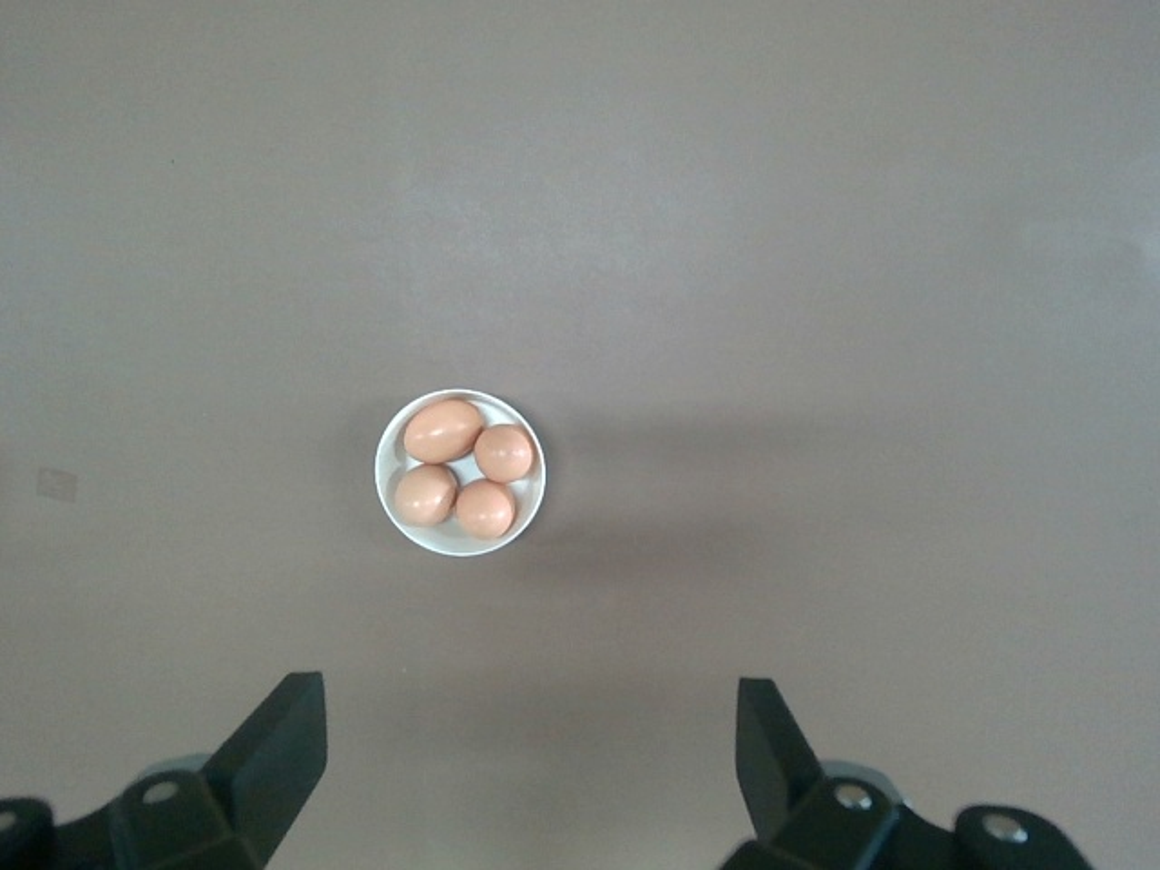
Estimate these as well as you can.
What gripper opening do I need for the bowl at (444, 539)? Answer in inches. 4.7
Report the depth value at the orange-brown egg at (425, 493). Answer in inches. 19.2
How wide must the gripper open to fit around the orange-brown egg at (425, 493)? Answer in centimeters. 4.2
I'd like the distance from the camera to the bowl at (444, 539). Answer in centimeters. 50.2
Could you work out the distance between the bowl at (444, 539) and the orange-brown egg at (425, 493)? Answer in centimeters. 3.8
